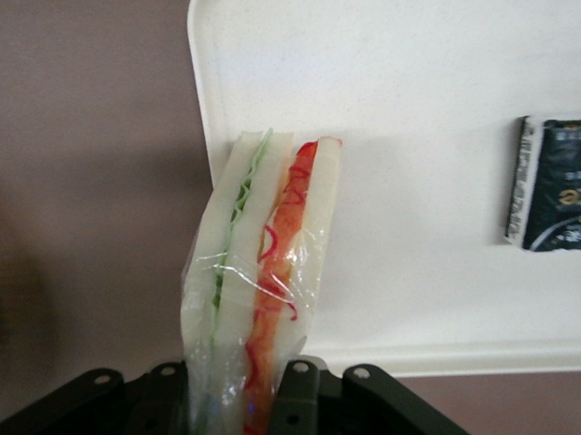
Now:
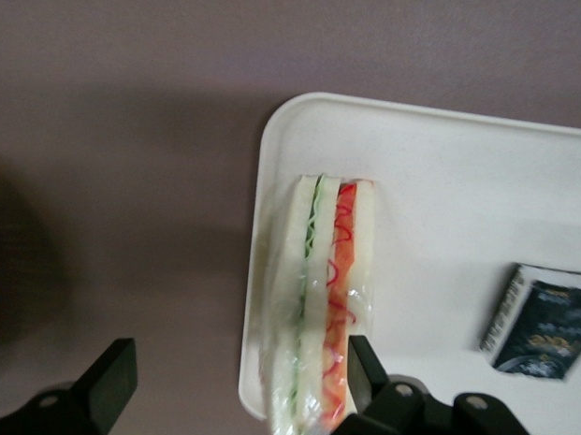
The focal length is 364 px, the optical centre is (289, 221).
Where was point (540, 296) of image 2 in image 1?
[558, 137]
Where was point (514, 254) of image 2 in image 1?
[517, 108]
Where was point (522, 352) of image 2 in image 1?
[555, 218]
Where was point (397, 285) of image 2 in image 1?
[389, 181]
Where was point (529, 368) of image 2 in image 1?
[569, 238]
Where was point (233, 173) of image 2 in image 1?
[174, 91]
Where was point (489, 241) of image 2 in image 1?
[483, 98]
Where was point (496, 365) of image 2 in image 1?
[527, 244]
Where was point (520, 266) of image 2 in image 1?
[527, 117]
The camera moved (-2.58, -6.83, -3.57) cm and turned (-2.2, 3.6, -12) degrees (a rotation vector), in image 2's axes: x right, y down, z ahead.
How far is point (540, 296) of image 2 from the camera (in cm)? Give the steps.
In image 1: (558, 137)
Lens distortion: small
With the camera's turn undone = (558, 137) rotated by (2.2, -3.6, 12) degrees = (538, 180)
Shift in y = 180 - 296 = -116 px
Pixels from centre = 180 - 221 = -41 px
Depth = (focal length * move down - pixels from centre * move ahead) / shift = (364 * (-6.83) - (-41) * (-3.57)) / (-116) = (-2486.12 - 146.37) / (-116) = -2632.49 / (-116) = 22.7 cm
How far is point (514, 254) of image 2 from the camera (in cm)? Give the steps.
In image 1: (517, 108)
Lens distortion: small
With the camera's turn undone = (517, 108) rotated by (2.2, -3.6, 12) degrees = (508, 144)
Shift in y = 144 - 254 = -110 px
Pixels from centre = 144 - 221 = -77 px
Depth = (focal length * move down - pixels from centre * move ahead) / shift = (364 * (-6.83) - (-77) * (-3.57)) / (-110) = (-2486.12 - 274.89) / (-110) = -2761.01 / (-110) = 25.1 cm
